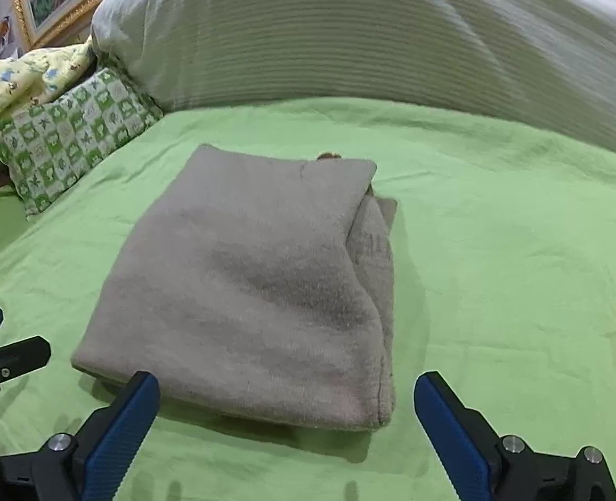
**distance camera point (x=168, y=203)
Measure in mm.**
I'd say 292 millimeters.

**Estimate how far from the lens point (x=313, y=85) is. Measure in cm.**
47.9 centimeters or so.

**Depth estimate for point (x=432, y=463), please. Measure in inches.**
It's roughly 6.4 inches from the lens.

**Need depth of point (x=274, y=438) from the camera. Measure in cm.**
Close to 18.7 centimeters.

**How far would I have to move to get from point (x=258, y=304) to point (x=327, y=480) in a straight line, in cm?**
Just about 12.8 centimeters.

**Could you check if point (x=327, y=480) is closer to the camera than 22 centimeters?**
Yes.

